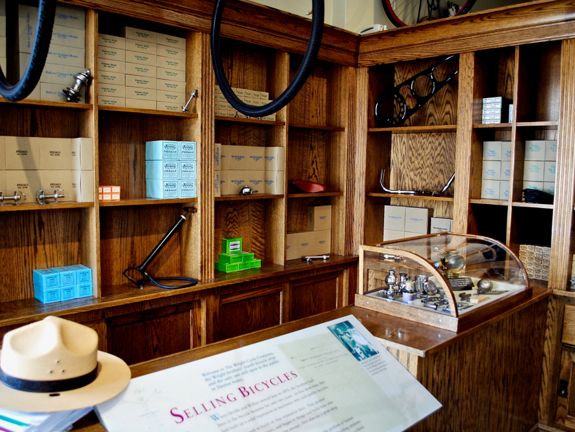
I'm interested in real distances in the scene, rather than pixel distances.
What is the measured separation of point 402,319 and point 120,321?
1.51 m

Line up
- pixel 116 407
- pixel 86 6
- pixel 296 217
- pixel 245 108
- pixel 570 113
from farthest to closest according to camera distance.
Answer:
pixel 296 217 > pixel 570 113 > pixel 86 6 > pixel 245 108 > pixel 116 407

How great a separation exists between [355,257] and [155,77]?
6.70 ft

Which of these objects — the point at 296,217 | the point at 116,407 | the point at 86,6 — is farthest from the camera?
the point at 296,217

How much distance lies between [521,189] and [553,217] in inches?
13.0

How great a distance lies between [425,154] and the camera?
3984 millimetres

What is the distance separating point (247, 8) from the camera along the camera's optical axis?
3073 millimetres

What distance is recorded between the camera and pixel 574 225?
304 centimetres

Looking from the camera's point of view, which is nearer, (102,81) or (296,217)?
(102,81)

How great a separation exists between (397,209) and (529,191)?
1021mm

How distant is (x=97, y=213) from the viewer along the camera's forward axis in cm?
259

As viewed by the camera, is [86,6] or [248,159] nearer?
[86,6]

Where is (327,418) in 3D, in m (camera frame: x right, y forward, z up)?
(0.11, 1.43, -0.58)

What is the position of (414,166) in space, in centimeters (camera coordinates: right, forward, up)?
(104, 405, 40)

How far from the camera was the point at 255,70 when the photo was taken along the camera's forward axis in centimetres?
354

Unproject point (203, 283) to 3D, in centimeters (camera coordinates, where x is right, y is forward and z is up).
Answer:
(-51, 297, -40)

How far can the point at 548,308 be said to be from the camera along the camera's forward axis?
3021 millimetres

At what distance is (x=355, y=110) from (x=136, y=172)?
1.82 meters

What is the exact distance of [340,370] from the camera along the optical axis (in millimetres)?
1632

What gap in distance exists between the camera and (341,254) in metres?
3.99

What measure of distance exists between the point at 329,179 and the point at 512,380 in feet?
6.68

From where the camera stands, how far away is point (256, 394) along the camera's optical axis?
4.65 feet
